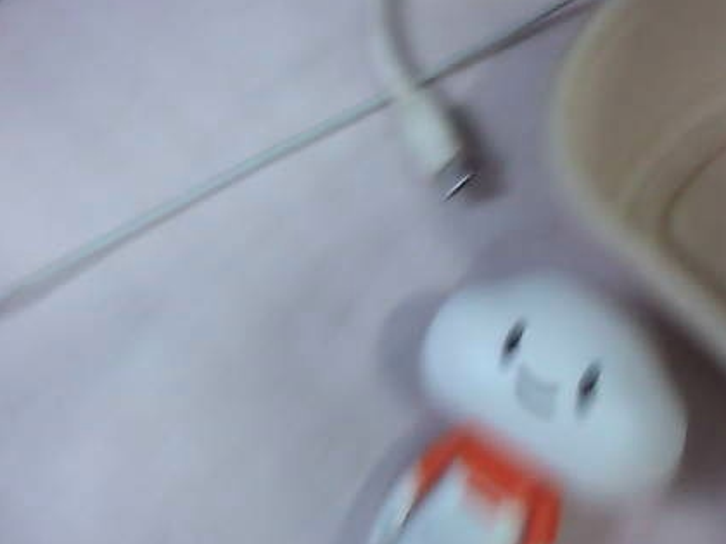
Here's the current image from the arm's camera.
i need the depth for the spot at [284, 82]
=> Roughly 23.1cm from the viewpoint.
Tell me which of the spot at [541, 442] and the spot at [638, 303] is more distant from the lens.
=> The spot at [638, 303] is more distant.
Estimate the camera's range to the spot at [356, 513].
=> The spot at [356, 513] sits about 17.8cm away.
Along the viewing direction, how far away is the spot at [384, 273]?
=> I'd estimate 20.1cm.
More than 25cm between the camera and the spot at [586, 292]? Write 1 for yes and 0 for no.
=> 0
